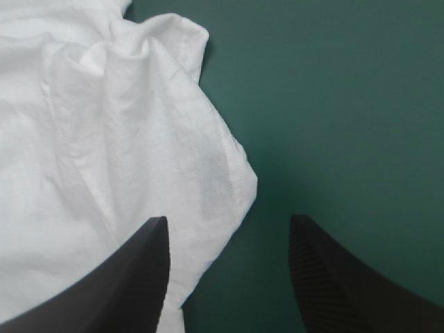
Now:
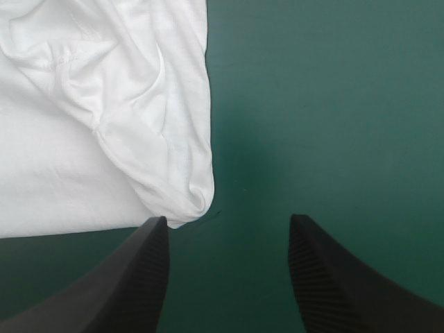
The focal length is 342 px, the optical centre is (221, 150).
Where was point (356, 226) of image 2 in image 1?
out of view
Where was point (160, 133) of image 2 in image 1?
hidden
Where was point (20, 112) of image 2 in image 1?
out of view
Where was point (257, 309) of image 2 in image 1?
out of view
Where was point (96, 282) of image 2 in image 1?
on the gripper
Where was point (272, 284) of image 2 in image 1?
out of view
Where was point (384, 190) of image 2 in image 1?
out of view
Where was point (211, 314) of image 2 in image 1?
out of view
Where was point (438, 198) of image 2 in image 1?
out of view
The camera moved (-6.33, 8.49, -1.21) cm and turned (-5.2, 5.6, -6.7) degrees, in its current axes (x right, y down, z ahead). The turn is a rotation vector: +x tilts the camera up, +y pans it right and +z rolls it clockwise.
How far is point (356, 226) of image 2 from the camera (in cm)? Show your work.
Same point in image 1: out of view, so can't triangulate
Depth ≈ 25.2 cm
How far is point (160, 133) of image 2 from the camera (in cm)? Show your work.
Same point in image 1: hidden, so can't triangulate
Depth ≈ 24.1 cm
